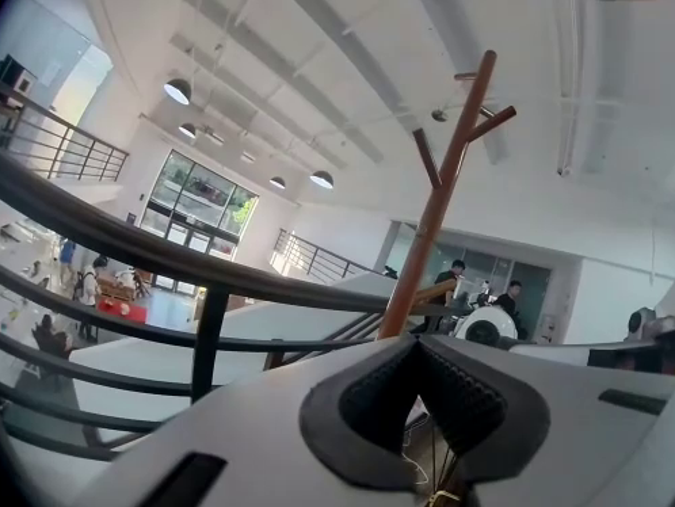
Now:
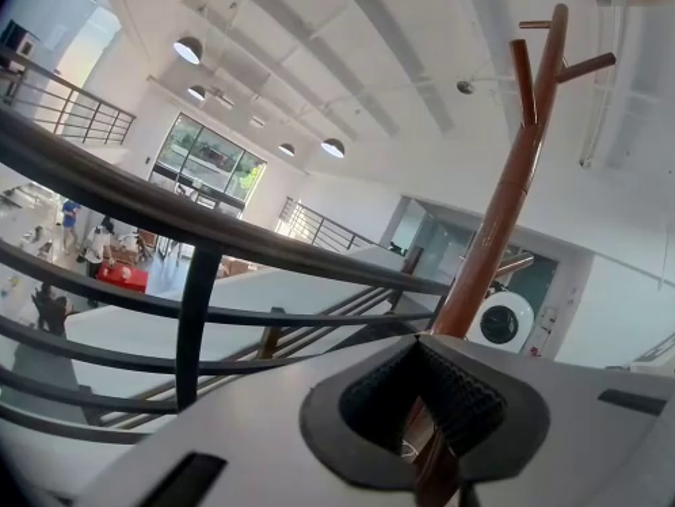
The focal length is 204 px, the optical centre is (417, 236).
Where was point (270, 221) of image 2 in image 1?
[265, 254]
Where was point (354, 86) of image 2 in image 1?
[338, 119]
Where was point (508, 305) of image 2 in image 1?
[490, 319]
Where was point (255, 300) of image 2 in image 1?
[255, 332]
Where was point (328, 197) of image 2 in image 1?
[321, 227]
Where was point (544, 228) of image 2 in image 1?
[531, 239]
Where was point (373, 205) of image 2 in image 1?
[365, 232]
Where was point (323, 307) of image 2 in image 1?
[325, 334]
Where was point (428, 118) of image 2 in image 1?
[411, 145]
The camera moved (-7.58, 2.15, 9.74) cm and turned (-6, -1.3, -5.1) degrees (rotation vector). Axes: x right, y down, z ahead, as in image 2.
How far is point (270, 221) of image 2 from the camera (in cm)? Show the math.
Same point in image 1: (265, 254)
Lens distortion: too large to triangulate
Estimated depth ~ 528.7 cm
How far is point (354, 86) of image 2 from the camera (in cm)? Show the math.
Same point in image 1: (338, 119)
Lens distortion: too large to triangulate
Estimated depth ~ 336.9 cm
